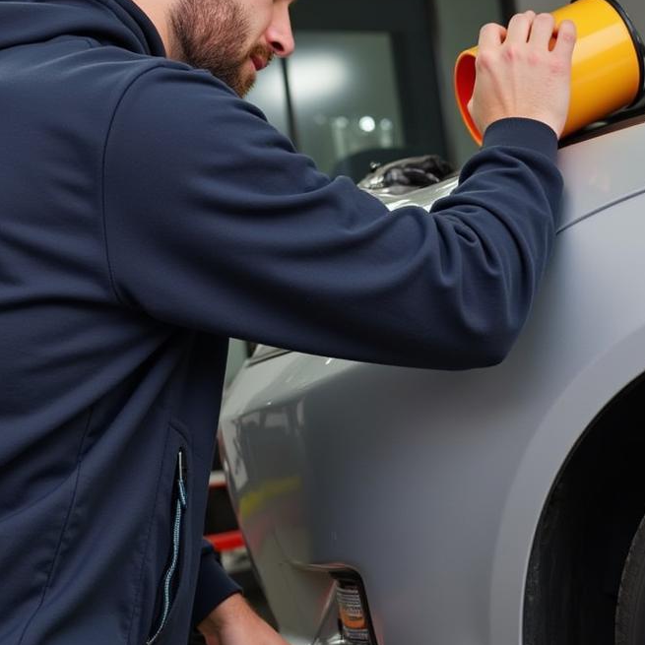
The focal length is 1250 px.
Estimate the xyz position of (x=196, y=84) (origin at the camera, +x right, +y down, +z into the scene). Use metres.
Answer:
(-0.12, -0.23, 1.23)

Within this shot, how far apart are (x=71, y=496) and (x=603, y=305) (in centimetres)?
62

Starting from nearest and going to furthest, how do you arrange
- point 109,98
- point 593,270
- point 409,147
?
point 109,98 → point 593,270 → point 409,147

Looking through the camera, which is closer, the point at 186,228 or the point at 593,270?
the point at 186,228

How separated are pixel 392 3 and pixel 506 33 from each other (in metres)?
7.38

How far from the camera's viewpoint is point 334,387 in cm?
166

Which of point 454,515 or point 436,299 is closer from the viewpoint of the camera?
point 436,299

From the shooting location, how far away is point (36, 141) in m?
1.20

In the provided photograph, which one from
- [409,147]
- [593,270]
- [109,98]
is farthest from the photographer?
[409,147]

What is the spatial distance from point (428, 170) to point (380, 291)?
870mm

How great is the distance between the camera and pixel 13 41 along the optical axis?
131cm

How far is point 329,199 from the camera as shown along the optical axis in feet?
4.04

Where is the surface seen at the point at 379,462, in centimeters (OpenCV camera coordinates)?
(7, 18, 160)

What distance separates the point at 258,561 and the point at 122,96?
3.18 ft

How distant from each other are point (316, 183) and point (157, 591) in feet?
1.50

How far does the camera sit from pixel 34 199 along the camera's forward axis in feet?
3.92

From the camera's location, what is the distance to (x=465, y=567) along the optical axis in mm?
1539

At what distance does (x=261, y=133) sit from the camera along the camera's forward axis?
1226mm

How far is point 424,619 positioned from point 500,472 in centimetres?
24

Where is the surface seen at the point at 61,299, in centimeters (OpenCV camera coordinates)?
(-25, -2, 121)

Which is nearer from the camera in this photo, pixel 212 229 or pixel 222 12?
pixel 212 229

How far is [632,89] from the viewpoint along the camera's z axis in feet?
5.22

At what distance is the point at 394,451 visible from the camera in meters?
1.58
